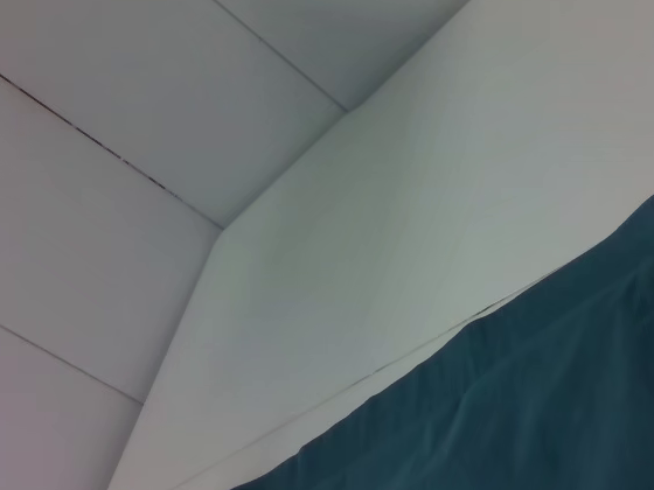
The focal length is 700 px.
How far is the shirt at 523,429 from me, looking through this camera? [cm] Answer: 39.2 centimetres
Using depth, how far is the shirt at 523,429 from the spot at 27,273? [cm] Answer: 88.8 centimetres
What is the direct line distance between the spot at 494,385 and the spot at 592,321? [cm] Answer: 7.5 centimetres
